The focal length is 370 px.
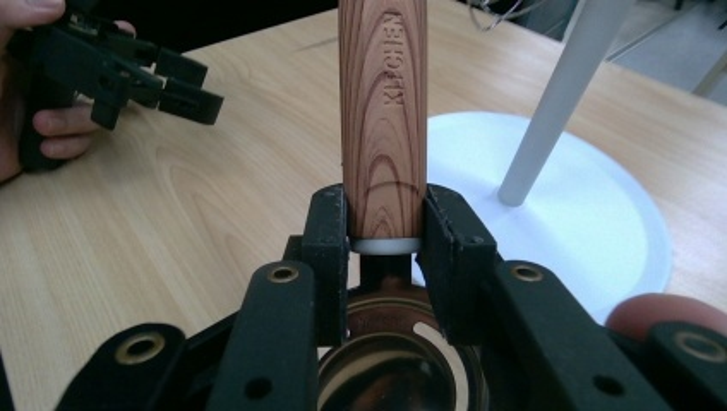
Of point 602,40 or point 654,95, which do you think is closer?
point 602,40

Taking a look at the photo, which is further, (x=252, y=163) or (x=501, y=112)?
(x=501, y=112)

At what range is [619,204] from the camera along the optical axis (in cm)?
26.7

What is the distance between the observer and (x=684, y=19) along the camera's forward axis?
7.761ft

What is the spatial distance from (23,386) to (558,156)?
367mm

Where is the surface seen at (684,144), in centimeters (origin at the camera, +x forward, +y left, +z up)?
(33.5, -29.2, 5.5)

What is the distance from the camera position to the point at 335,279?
0.08 m

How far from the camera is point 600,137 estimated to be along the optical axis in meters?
0.34

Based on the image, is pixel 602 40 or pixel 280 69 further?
pixel 280 69

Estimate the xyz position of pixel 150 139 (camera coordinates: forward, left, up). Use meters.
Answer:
(0.311, 0.178, 0.055)

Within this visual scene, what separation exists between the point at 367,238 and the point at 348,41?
50 millimetres

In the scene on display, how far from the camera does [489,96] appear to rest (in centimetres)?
37.5

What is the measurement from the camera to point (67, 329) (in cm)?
20.0

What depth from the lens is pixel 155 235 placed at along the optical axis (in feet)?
0.80

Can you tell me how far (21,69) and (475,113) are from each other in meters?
0.34

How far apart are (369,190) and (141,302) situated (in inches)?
7.25

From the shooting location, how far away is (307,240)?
7.6cm

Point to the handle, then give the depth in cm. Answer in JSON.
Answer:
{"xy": [383, 103], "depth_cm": 9.4}
